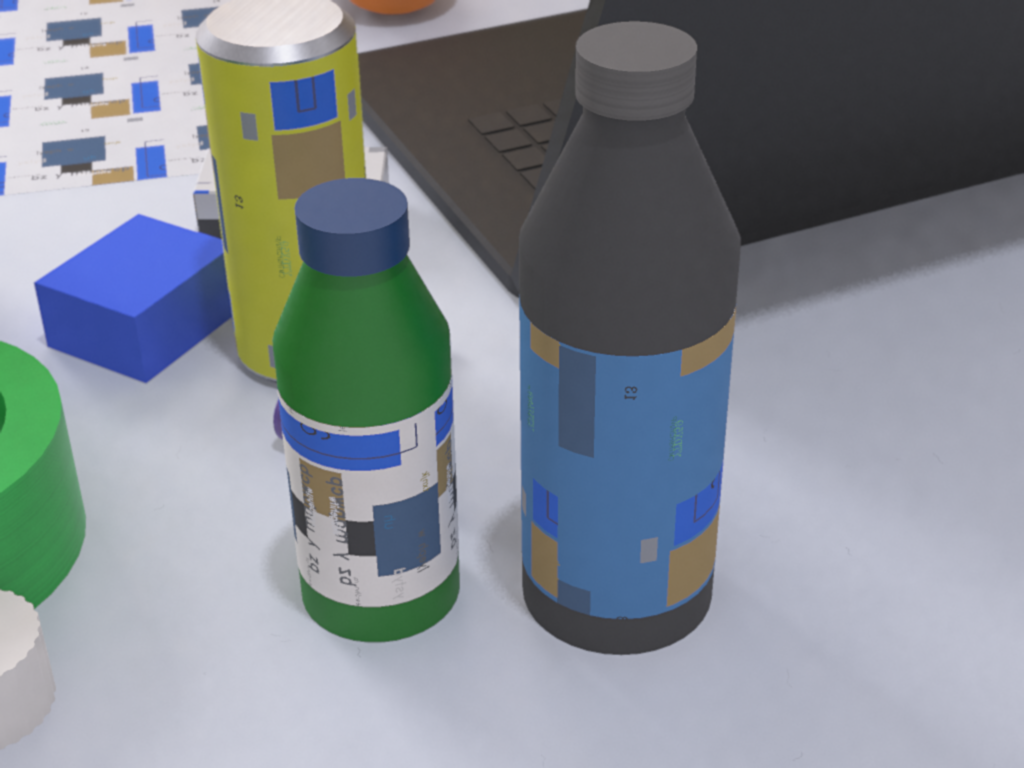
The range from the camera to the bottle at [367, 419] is 44.5 centimetres.
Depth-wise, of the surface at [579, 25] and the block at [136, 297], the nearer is the block at [136, 297].
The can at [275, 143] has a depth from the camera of 54.0 centimetres.
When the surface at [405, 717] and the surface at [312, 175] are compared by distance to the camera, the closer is the surface at [405, 717].
